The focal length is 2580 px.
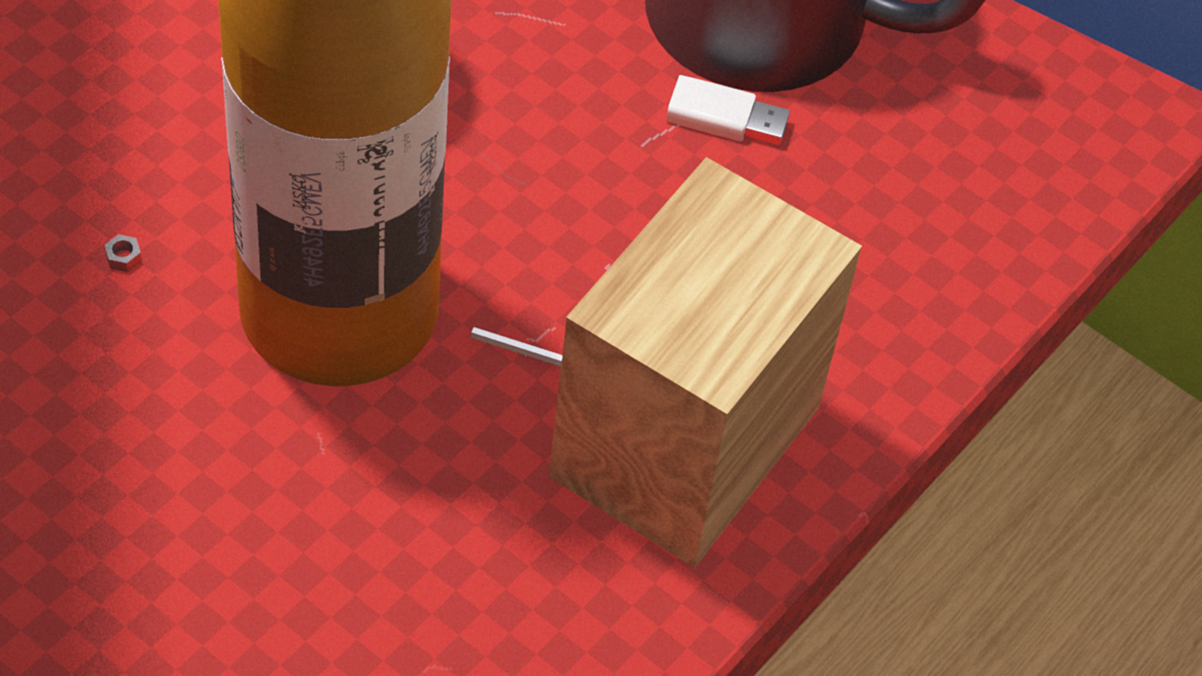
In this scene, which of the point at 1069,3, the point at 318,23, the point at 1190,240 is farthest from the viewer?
the point at 1190,240

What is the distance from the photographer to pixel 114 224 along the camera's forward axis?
79.0 cm

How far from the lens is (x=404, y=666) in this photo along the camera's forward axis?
0.711m

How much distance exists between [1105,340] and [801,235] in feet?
4.230

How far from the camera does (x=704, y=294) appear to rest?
27.25 inches

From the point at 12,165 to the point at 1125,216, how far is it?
0.350m

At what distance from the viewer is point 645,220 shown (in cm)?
80.7

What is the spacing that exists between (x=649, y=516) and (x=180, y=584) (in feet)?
0.436

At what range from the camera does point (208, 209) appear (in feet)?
2.612

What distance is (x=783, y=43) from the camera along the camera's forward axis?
2.695ft

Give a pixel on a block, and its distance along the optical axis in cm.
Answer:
[699, 359], 68.0 cm

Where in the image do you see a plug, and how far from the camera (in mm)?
(725, 111), 824 mm

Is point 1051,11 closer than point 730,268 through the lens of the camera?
No

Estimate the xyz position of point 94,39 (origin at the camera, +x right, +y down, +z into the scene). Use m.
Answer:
(-0.163, -0.096, 0.832)

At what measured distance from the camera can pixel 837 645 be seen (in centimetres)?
178.5

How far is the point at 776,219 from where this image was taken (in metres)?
0.709

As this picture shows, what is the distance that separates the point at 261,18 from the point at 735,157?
0.221 m

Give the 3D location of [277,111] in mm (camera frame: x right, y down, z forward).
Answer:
(-83, -58, 664)

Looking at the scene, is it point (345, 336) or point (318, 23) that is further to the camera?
point (345, 336)
